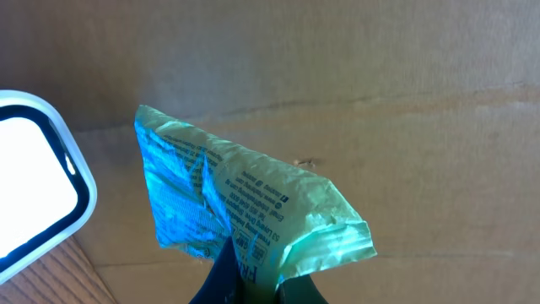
[request] How much extra depth does the spot at pixel <353, 185> have over the spot at pixel <83, 219> (cm)?
[reply] 3
[request] What's the camera depth reading for the spot at pixel <264, 122> (cm)?
[reply] 19
[request] What distance is the spot at pixel <328, 287> from the camera at (cm)?
[reply] 25
[request] What's the as-the-crow-flies distance from the spot at pixel <413, 154> to the spot at pixel <495, 227> (cm)?
[reply] 9
[request] which one closer to camera, the spot at pixel <413, 154> or the spot at pixel <97, 147>?
[reply] spot at pixel <413, 154>
[request] Report the depth value at the spot at pixel <495, 227>. [cm]
[reply] 20
